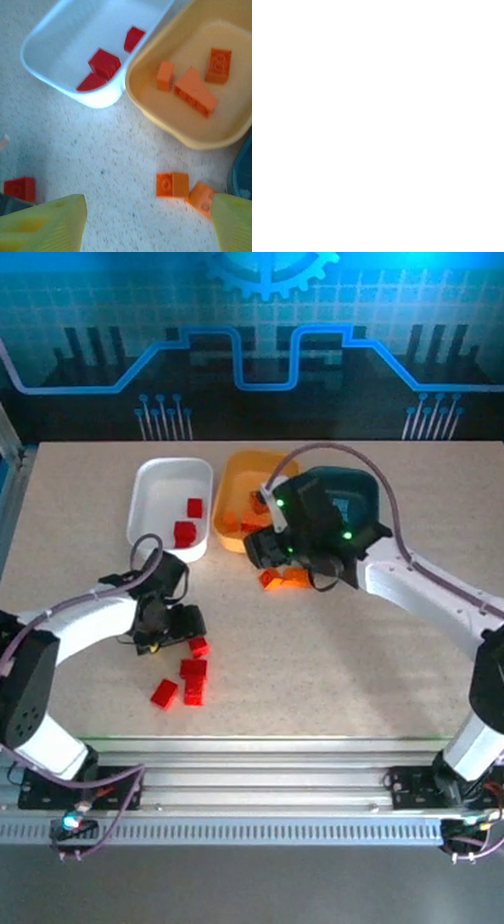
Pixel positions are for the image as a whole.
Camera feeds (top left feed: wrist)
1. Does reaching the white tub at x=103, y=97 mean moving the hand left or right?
My answer: left.
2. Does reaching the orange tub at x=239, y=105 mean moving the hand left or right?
My answer: right.
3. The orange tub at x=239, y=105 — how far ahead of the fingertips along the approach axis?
Still 22 centimetres.
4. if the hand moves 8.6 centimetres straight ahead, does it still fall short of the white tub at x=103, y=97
yes
